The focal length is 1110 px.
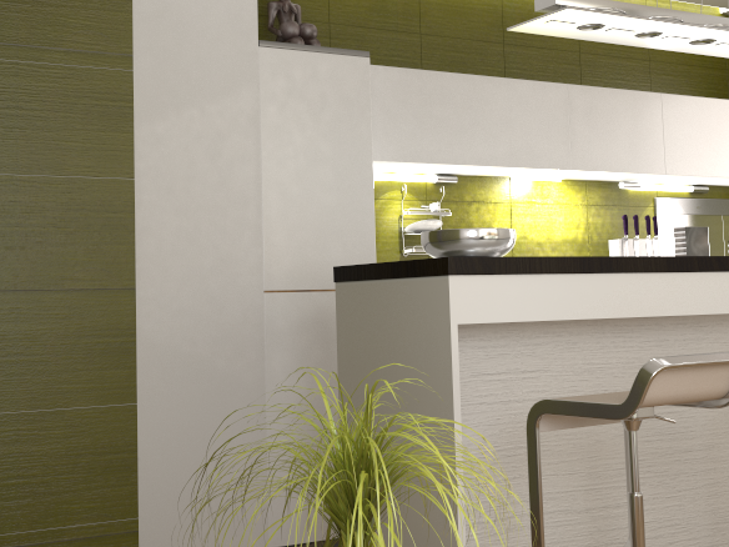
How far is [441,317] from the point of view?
3256 mm

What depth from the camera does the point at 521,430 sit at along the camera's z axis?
3598mm

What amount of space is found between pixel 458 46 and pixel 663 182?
1.51m

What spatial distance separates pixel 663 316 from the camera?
3.95 m

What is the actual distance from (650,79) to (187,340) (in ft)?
11.0

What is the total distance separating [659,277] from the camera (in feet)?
12.0

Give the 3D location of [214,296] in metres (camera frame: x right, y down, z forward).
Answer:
(-0.58, 0.09, 4.29)

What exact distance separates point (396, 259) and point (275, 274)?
101 cm

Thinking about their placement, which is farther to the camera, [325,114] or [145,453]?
[325,114]

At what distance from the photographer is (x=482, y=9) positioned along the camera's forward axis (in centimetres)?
564

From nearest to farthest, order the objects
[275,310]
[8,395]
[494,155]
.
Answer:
[8,395]
[275,310]
[494,155]

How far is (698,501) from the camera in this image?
4.00m

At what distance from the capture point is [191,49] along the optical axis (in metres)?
4.28

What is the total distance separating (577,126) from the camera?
18.0 feet

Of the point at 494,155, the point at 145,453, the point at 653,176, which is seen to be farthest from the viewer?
the point at 653,176

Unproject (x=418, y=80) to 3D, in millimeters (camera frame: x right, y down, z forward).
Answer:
(247, -878, 5008)

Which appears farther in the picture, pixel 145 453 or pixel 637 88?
pixel 637 88

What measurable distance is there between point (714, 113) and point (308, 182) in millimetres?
2639

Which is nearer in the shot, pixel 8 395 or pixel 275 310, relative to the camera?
pixel 8 395

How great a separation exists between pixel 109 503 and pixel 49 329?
0.67m

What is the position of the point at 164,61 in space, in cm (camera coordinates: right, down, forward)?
(-78, -82, 421)

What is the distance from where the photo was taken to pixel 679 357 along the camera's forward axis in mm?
2785

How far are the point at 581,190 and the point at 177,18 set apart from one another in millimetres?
2591
